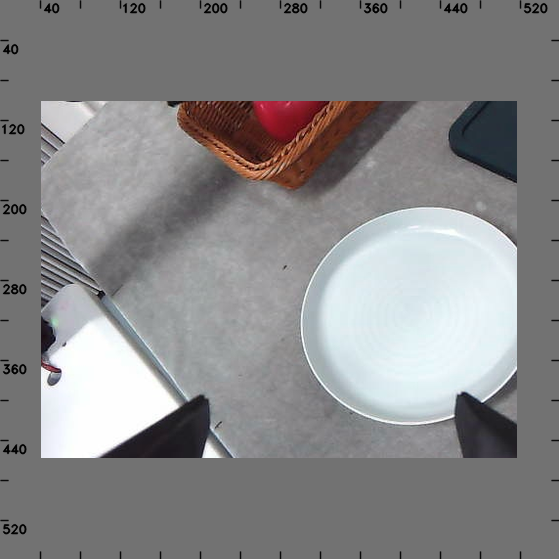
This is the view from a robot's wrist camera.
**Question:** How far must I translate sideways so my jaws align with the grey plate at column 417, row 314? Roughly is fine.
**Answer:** About 7 centimeters right, I think.

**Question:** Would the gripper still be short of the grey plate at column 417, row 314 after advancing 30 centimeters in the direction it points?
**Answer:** no

